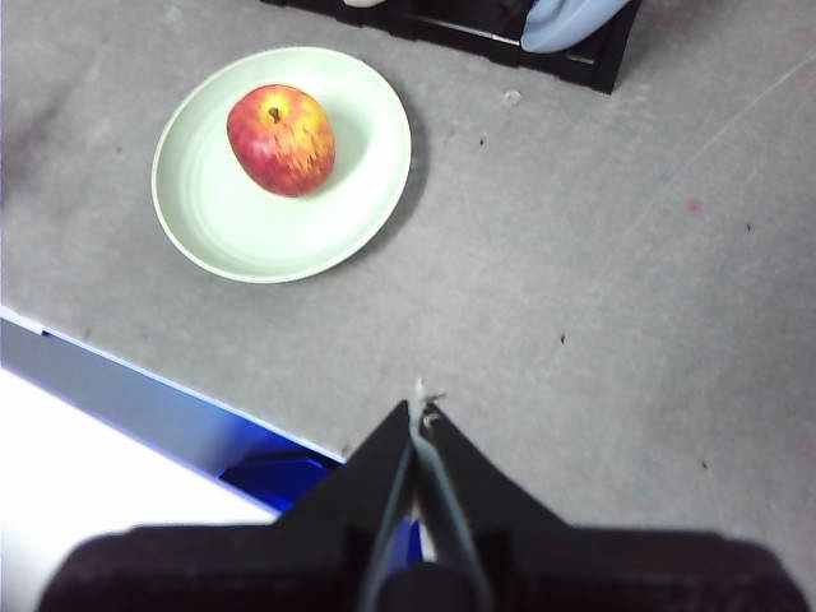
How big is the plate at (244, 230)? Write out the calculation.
Real size ≈ 19.7 cm
Edge pixels: (153, 165), (409, 165)
Size in pixels = 409 − 153 = 256 px
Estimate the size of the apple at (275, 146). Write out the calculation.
Real size ≈ 6.9 cm
Edge pixels: (248, 174), (318, 104)
Size in pixels = √((318 − 248)² + (174 − 104)²) = 99 px
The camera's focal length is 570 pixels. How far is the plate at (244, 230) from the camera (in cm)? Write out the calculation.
Distance = focal length × real size ÷ size in pixels = 570 × 19.7 ÷ 256 = 43.9 cm
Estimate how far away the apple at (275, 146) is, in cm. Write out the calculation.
Distance = focal length × real size ÷ size in pixels = 570 × 6.9 ÷ 99 = 39.7 cm
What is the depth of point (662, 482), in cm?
35.3
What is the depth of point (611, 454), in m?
0.36
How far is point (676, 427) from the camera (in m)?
0.36
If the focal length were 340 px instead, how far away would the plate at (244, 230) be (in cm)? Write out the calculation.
Distance = focal length × real size ÷ size in pixels = 340 × 19.7 ÷ 256 = 26.2 cm
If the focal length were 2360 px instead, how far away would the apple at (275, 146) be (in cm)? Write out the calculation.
Distance = focal length × real size ÷ size in pixels = 2360 × 6.9 ÷ 99 = 164.5 cm
